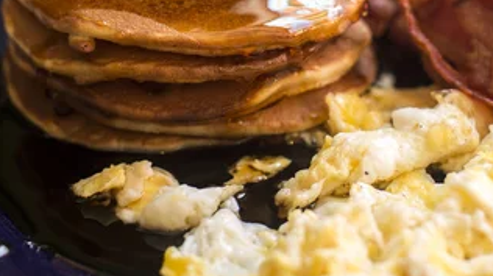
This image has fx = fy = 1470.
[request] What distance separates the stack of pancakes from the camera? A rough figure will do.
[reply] 449 mm
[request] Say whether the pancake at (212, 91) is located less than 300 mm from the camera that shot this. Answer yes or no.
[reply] no
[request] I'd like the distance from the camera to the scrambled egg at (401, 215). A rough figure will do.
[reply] 412 mm
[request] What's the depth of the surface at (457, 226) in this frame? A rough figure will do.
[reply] 409 mm
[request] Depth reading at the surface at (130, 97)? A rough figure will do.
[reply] 463 mm
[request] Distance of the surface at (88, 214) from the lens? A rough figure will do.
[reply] 434 mm
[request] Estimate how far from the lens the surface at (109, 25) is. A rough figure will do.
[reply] 446 mm
